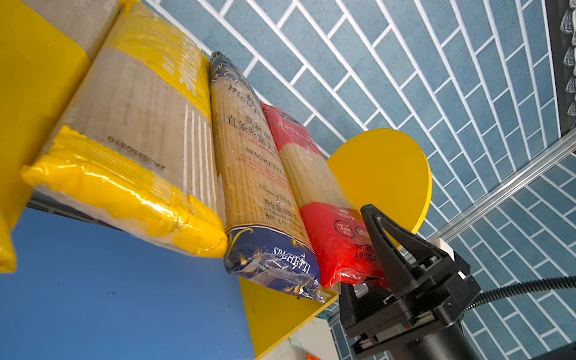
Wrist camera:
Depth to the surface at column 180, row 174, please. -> 16.5 cm
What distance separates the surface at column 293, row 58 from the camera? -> 45.3 cm
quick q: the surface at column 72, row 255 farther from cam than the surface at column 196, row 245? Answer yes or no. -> yes
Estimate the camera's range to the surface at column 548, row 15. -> 48.6 cm
